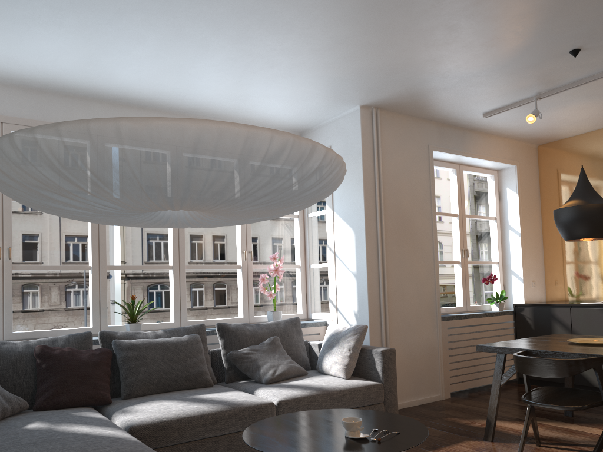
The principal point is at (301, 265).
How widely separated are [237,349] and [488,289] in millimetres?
49438

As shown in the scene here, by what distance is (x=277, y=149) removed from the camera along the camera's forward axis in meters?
1.70

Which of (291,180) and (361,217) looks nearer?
(291,180)

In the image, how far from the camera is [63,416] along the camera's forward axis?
3.02 metres

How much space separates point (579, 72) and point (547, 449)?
2922mm

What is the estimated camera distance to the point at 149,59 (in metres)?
3.67

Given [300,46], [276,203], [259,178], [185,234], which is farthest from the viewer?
[185,234]

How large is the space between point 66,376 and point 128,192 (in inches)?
80.2

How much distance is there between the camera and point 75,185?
174cm

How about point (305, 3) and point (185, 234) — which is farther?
point (185, 234)

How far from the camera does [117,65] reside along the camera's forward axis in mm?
3747

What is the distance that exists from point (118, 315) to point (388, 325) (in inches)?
979

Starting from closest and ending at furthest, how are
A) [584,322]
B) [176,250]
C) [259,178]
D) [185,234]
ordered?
1. [259,178]
2. [176,250]
3. [584,322]
4. [185,234]

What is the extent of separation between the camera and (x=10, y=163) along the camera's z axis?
1.69m

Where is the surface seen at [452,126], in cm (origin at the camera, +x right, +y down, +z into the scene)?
(158, -145, 545)

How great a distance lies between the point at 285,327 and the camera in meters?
4.53

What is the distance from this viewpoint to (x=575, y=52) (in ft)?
12.3

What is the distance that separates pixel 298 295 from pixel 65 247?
1250 inches

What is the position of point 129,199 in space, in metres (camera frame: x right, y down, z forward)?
(-0.60, -0.23, 1.83)

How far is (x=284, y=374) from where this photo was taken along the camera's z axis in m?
3.94

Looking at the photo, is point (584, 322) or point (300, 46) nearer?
point (300, 46)

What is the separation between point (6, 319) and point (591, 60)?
15.8 feet

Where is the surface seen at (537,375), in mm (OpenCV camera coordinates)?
(1414, 660, 3122)
